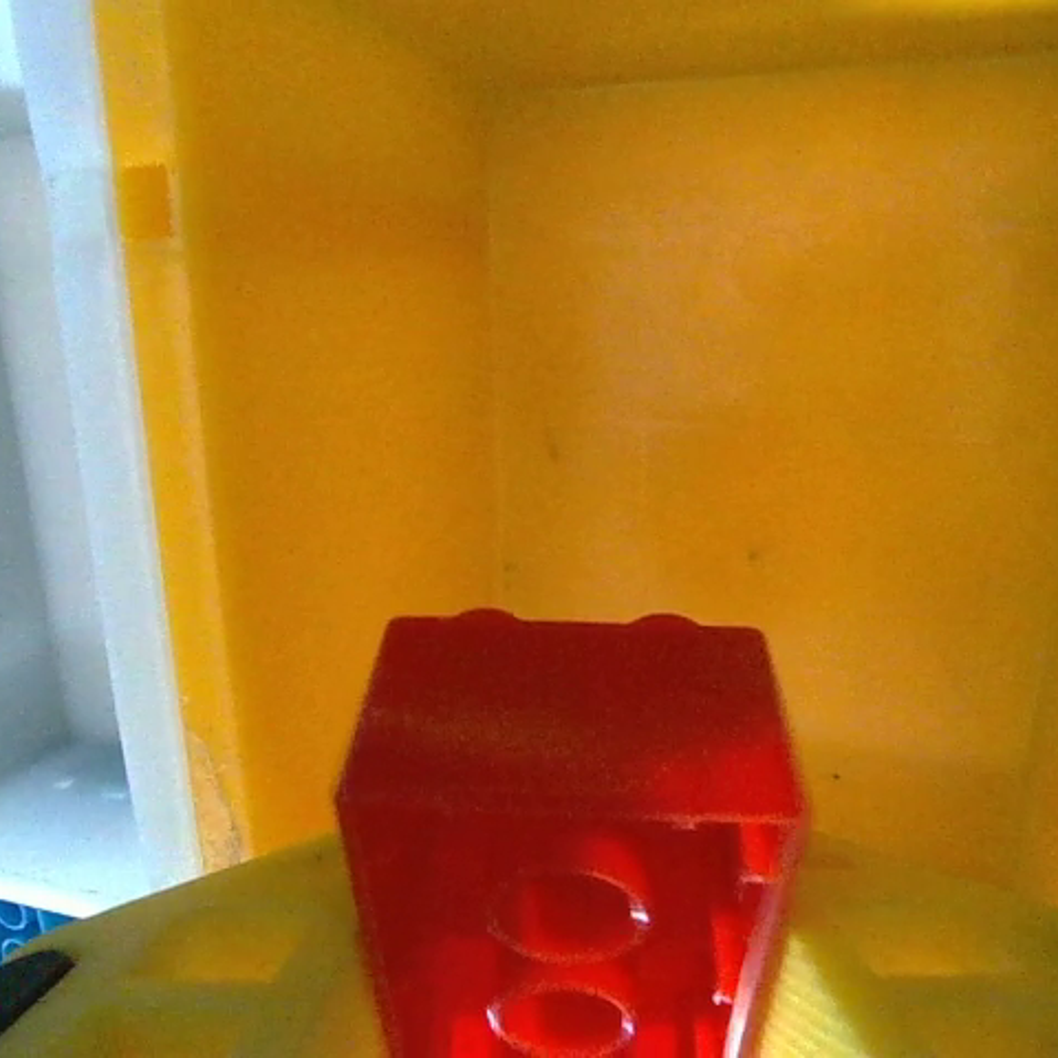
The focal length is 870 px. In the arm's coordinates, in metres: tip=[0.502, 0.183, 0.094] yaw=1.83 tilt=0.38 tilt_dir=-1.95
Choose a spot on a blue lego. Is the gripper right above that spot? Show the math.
Blue lego: pixel (3, 926)
Spot straight below the gripper: (564, 858)
Offset right in the picture ≈ -0.174 m
Offset up in the picture ≈ -0.095 m
Picture right, in the arm's axes = (cos(yaw), sin(yaw)) = (cos(1.83), sin(1.83)) = (-0.256, 0.967)
Picture up, in the arm's axes = (-sin(yaw), cos(yaw)) = (-0.967, -0.256)
Move = offset right × picture right + offset up × picture up = -0.174 × (-0.256, 0.967) + (-0.095) × (-0.967, -0.256) = (0.136, -0.144) m
Goal = tip + move = (0.502, 0.183) + (0.136, -0.144) = (0.638, 0.039) m
Distance to move = √(0.136² + (-0.144)²) = 0.198 m
Lined up (within 0.02 m)? 0.198 ≥ 0.02, so no
